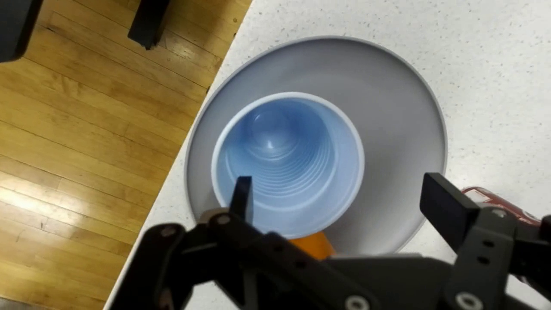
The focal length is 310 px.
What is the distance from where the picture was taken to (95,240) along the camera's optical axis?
124.2 cm

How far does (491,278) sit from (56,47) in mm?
1255

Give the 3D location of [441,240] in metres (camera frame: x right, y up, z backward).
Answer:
(0.198, -0.108, -0.381)

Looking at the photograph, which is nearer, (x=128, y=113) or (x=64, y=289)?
(x=128, y=113)

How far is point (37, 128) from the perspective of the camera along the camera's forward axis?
107.6 cm

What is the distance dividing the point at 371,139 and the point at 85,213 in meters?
1.238

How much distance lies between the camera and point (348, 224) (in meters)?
0.349

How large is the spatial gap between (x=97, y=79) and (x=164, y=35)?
0.269 m

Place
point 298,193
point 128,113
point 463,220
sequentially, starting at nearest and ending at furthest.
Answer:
point 463,220, point 298,193, point 128,113

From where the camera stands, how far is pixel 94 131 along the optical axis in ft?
3.633

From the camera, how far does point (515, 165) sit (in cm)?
36.3

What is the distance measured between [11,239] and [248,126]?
137.2 cm

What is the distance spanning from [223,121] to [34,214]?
4.131ft

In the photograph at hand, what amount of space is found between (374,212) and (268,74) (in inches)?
7.59

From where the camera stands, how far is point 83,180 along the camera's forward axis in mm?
1158

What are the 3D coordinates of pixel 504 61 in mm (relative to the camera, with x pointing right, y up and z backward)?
(230, 91, -319)

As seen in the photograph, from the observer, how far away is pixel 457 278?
76mm

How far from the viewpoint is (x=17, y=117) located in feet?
3.460

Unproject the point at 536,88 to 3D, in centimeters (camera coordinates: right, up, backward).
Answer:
(27.5, 6.7, -33.5)

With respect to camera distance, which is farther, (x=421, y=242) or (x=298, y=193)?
(x=421, y=242)

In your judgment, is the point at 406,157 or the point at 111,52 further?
the point at 111,52

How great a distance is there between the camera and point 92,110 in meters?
1.084

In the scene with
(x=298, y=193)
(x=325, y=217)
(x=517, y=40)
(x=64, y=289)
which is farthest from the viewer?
(x=64, y=289)
